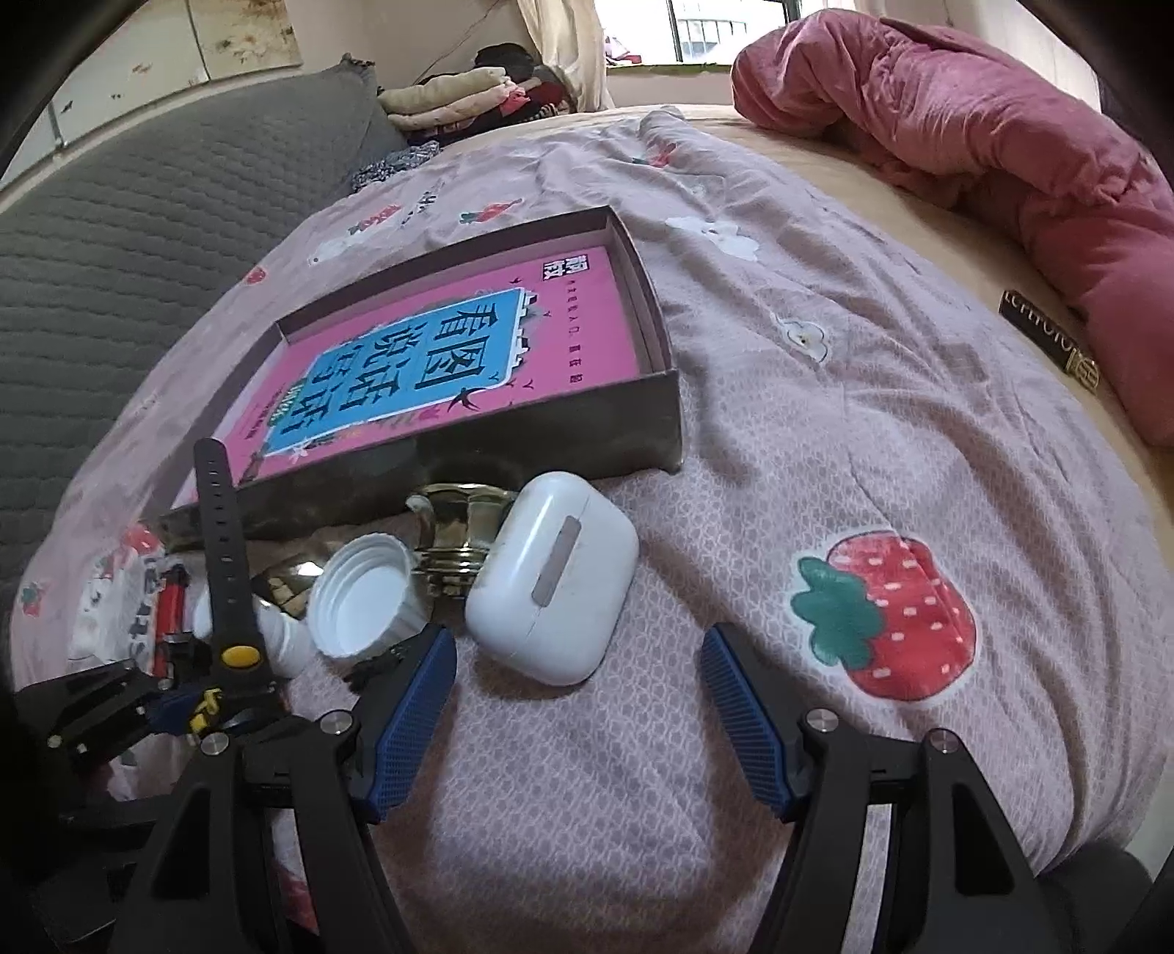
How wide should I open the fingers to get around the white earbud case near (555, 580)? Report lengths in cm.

I'd estimate 3.9 centimetres.

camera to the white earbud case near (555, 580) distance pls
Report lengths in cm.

The camera is 11.3 centimetres from the white earbud case near (555, 580).

